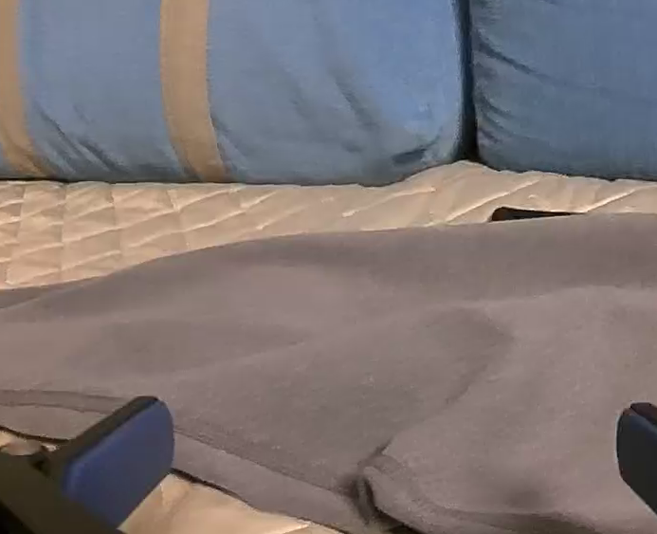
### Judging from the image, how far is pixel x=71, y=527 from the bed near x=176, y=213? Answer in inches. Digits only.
18.1

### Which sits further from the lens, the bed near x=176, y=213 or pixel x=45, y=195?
pixel x=45, y=195

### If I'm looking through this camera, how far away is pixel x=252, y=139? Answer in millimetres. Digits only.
517

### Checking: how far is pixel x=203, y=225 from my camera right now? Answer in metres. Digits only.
0.491

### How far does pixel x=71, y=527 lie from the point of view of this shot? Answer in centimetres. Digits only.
7.3

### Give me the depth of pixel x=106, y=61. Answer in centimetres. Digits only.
54.6

